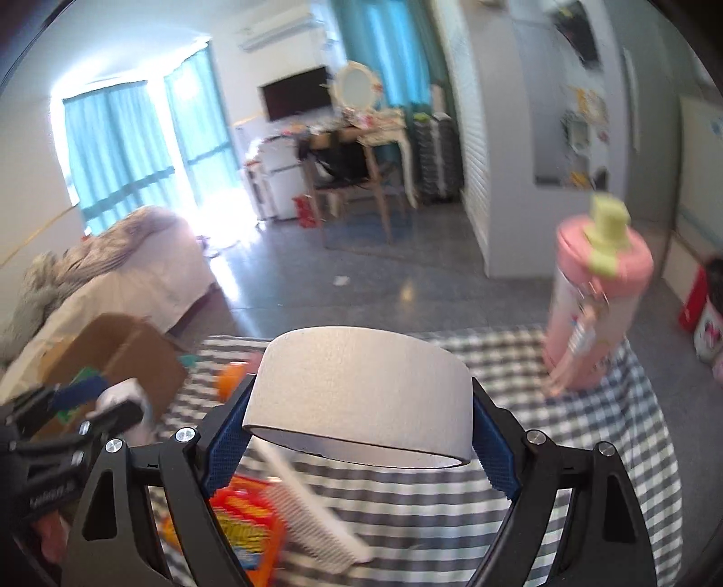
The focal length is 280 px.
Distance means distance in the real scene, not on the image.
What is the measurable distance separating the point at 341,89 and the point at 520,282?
218.1 cm

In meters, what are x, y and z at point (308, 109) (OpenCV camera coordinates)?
(-0.487, -1.820, 2.135)

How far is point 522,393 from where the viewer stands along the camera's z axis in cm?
21.4

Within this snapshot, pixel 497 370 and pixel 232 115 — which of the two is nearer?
pixel 497 370

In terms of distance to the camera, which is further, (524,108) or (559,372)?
(524,108)

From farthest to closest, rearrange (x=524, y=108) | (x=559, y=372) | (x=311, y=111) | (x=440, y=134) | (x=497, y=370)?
(x=311, y=111)
(x=440, y=134)
(x=524, y=108)
(x=497, y=370)
(x=559, y=372)

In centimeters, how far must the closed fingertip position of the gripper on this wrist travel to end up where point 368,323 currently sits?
102.2

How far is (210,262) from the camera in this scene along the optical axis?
224.1 centimetres

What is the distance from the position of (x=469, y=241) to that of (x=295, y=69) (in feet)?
7.501

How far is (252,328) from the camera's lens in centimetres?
129.4

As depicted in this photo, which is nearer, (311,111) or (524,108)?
(524,108)

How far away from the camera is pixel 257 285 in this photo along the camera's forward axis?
1.640 metres

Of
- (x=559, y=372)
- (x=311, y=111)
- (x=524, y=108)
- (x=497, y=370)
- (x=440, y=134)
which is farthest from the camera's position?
(x=311, y=111)

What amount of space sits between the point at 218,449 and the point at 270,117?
9.838 feet

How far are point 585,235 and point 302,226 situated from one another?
2.311 meters

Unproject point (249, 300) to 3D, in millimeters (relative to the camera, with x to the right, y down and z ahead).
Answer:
(-638, -19, 1519)

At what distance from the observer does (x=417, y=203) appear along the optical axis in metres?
2.204

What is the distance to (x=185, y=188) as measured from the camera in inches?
115.14

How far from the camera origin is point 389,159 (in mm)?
2032

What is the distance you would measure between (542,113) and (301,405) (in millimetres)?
3230

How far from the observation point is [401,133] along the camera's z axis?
1.835m

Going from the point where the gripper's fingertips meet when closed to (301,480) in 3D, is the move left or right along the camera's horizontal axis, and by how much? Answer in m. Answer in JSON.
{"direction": "left", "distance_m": 0.049}

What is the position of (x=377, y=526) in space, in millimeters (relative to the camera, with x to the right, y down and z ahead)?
(12, 163, 155)

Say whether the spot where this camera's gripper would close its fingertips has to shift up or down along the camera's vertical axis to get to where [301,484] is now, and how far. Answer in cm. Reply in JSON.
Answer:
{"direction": "down", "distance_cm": 10.6}

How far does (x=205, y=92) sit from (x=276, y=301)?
2897mm

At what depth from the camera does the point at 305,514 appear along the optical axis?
0.164 m

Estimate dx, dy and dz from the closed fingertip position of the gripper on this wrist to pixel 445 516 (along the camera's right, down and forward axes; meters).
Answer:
(0.060, 0.119, 0.023)
